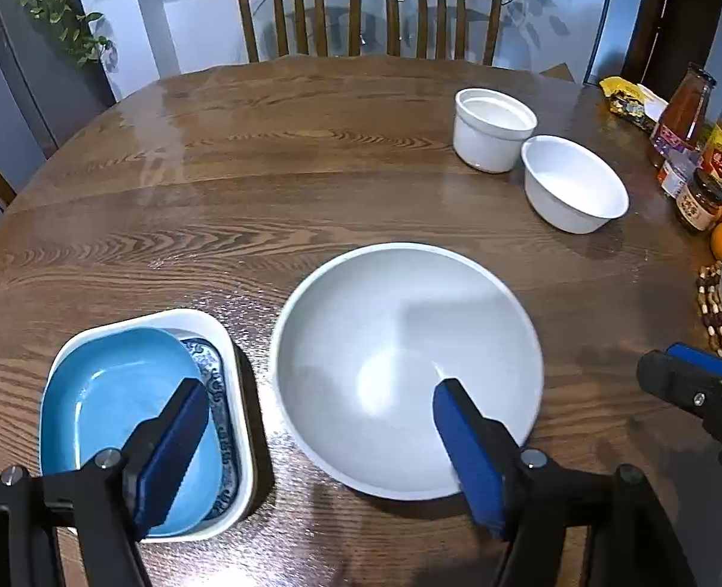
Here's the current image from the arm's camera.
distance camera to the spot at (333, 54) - 44.6 inches
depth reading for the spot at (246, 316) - 10.0 inches
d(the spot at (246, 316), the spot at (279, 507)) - 5.3 inches
